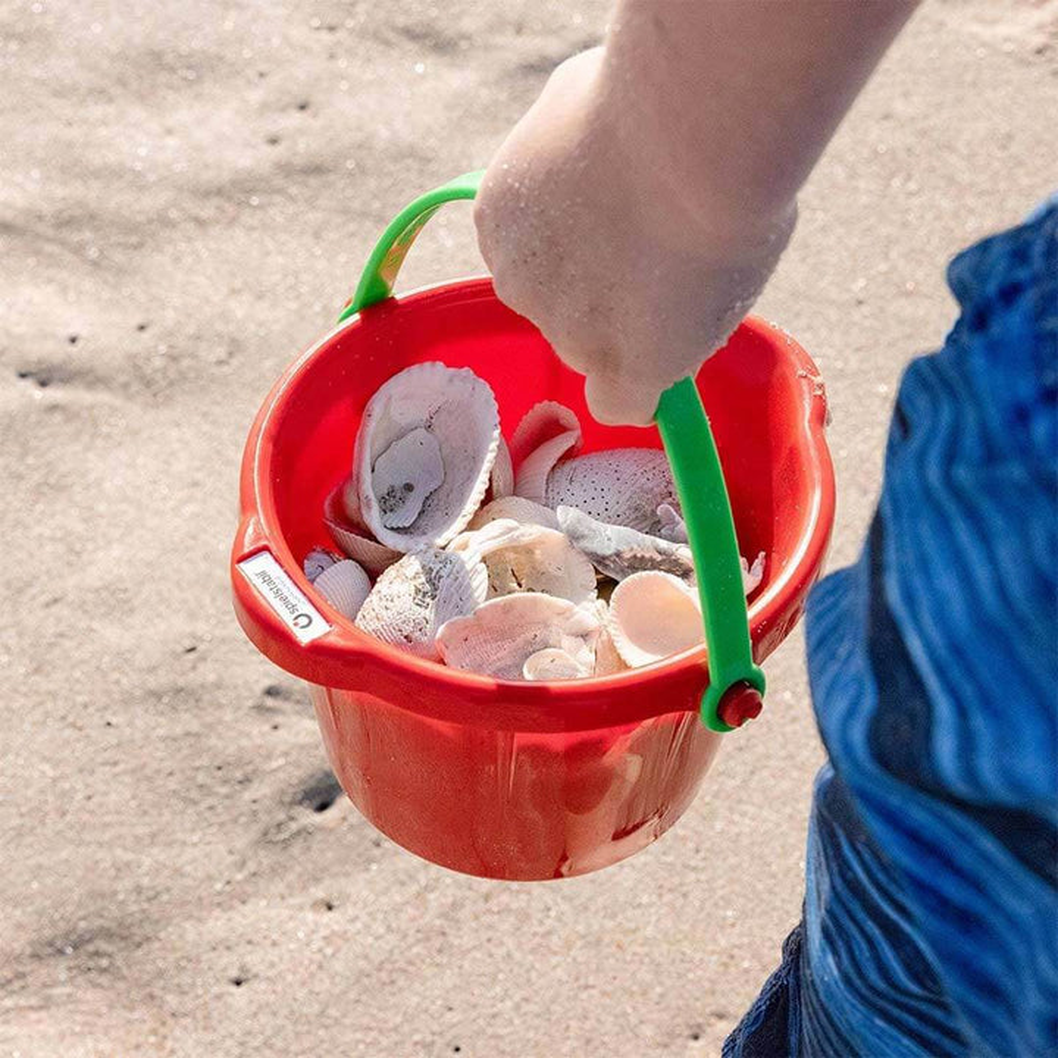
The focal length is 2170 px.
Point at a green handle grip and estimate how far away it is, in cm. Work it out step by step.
Position in the image: (682, 459)
Edge pixels: (413, 203), (761, 692)
Size in pixels = √((761 − 413)² + (692 − 203)²) = 600 px
Real size ≈ 14.4 cm
Distance = focal length × real size / size in pixels = 2170 × 14.4 / 600 = 52.1 cm
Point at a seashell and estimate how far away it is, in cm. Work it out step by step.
Position in the image: (416, 460)
Edge pixels: (396, 550), (451, 368)
Size in pixels = √((451 − 396)² + (550 − 368)²) = 190 px
Real size ≈ 6.0 cm
Distance = focal length × real size / size in pixels = 2170 × 6.0 / 190 = 68.5 cm
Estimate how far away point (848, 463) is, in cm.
79.6
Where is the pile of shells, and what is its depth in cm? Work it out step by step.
Position in the image: (507, 540)
Edge pixels: (344, 482), (750, 588)
Size in pixels = √((750 − 344)² + (588 − 482)²) = 420 px
Real size ≈ 12.7 cm
Distance = focal length × real size / size in pixels = 2170 × 12.7 / 420 = 65.6 cm
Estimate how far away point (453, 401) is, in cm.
67.8
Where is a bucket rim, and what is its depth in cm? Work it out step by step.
Position in the image: (482, 689)
Edge pixels: (235, 579), (817, 575)
Size in pixels = √((817 − 235)² + (579 − 575)²) = 582 px
Real size ≈ 15.0 cm
Distance = focal length × real size / size in pixels = 2170 × 15.0 / 582 = 55.9 cm
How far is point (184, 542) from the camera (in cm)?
75.1
